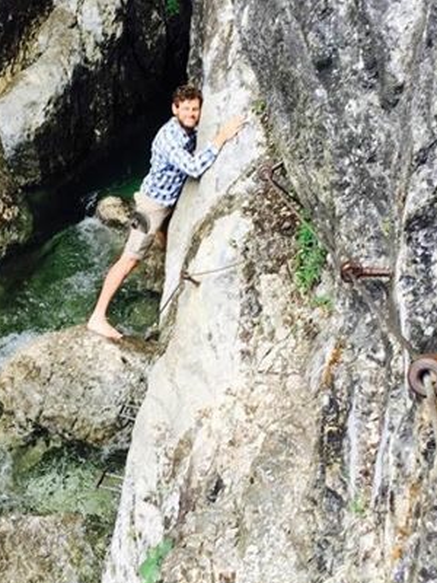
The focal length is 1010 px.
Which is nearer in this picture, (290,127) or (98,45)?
(290,127)

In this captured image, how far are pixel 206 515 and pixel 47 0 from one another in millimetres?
7455

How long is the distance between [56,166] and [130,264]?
2.82 metres

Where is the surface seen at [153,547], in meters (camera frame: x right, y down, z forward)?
(-0.41, 1.58, 6.40)

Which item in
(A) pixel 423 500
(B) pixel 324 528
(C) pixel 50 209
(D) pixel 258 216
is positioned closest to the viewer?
(A) pixel 423 500

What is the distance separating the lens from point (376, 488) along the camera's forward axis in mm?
5044

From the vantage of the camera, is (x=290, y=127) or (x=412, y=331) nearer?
(x=412, y=331)

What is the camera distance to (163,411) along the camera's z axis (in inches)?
274

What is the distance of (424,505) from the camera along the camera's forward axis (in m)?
4.25

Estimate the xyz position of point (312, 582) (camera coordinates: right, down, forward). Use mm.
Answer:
(478, 1491, 5404)

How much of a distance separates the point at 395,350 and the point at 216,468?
1.60 metres

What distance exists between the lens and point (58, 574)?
7194 millimetres

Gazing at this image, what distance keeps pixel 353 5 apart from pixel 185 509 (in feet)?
10.3

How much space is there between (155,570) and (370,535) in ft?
5.39

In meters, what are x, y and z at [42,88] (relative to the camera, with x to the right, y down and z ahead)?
(-1.95, -2.26, 11.02)

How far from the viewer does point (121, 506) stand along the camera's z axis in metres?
6.93

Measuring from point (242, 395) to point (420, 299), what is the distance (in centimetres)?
208

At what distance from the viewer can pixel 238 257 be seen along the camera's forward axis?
6.91 metres

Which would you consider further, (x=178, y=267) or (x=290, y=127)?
(x=178, y=267)

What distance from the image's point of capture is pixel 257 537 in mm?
5743

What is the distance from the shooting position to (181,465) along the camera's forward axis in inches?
258

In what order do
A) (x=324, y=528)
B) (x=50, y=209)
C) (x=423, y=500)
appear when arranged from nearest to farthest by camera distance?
1. (x=423, y=500)
2. (x=324, y=528)
3. (x=50, y=209)

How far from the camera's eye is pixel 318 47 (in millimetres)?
5432
